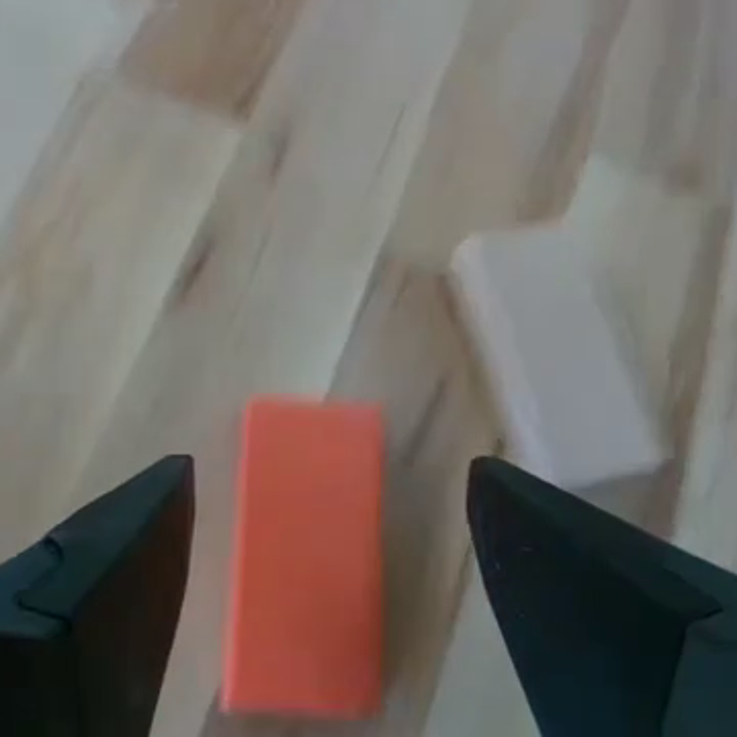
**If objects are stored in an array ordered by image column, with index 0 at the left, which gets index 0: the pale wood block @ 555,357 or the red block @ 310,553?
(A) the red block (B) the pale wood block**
(A)

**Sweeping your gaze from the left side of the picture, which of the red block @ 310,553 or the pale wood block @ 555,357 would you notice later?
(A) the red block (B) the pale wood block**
(B)

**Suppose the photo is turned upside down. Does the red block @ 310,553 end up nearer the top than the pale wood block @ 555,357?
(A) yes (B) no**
(A)

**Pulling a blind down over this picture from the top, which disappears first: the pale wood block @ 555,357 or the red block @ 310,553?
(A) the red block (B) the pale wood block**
(B)

